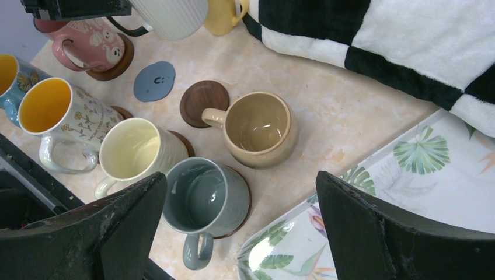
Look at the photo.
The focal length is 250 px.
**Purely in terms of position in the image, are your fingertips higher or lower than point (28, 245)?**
higher

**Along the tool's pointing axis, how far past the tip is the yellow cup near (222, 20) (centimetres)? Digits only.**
36.7

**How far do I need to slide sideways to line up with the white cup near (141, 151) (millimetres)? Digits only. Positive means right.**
-170

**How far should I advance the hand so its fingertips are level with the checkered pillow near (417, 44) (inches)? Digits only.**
7.6

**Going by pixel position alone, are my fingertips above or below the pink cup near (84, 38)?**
below

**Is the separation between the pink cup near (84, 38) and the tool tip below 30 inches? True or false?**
true

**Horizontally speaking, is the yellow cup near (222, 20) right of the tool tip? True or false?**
false

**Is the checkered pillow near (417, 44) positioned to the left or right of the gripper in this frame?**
right

